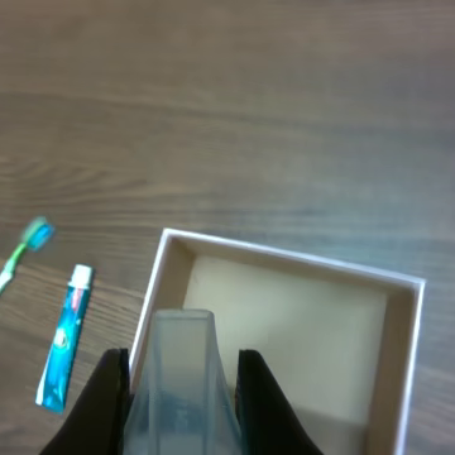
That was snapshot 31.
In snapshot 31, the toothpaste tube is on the left.
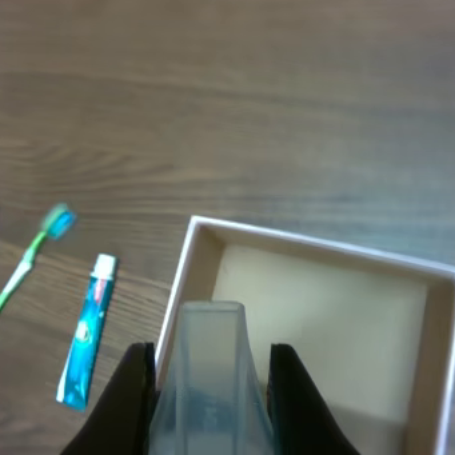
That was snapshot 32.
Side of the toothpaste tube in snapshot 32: left.
